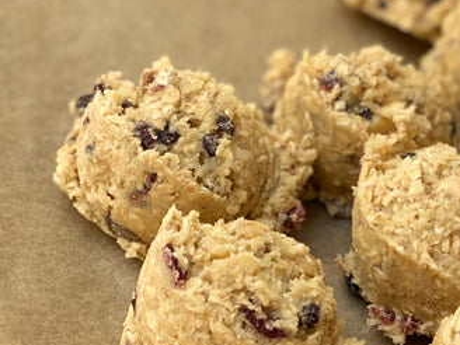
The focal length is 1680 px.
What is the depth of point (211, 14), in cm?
46.9
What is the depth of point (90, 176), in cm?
39.4
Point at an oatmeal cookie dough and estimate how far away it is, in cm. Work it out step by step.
Pixel: (177, 156)
Endpoints: (62, 147), (309, 167)
Apparent size = √((309 - 62)² + (167 - 147)²) = 248 px
Actual size ≈ 5.8 cm
Distance from the camera = focal length · actual size / apparent size = 1680 · 5.8 / 248 = 39.3 cm
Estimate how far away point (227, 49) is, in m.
0.462
